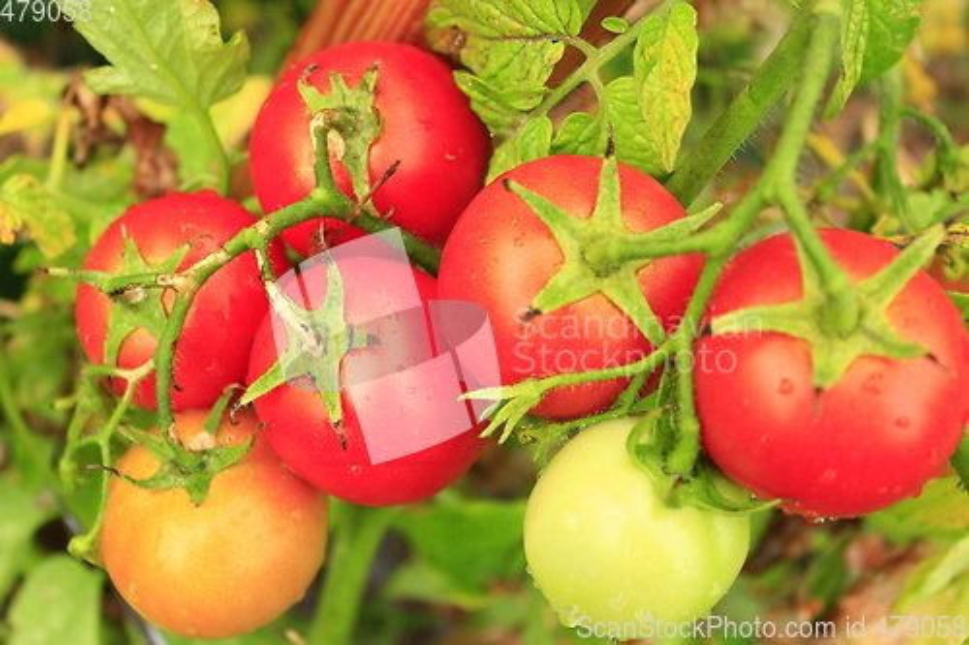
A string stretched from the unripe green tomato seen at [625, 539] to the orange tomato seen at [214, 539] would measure 4.6 in.
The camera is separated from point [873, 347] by 11.2 in.
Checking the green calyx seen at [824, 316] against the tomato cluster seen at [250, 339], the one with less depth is the green calyx.
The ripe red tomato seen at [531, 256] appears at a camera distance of 12.5 in.
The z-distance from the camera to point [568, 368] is 12.4 in.
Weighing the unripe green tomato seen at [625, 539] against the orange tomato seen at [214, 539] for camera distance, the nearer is the unripe green tomato.
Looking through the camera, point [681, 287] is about 12.6 in away.
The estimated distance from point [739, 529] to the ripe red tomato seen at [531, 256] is 3.1 in.
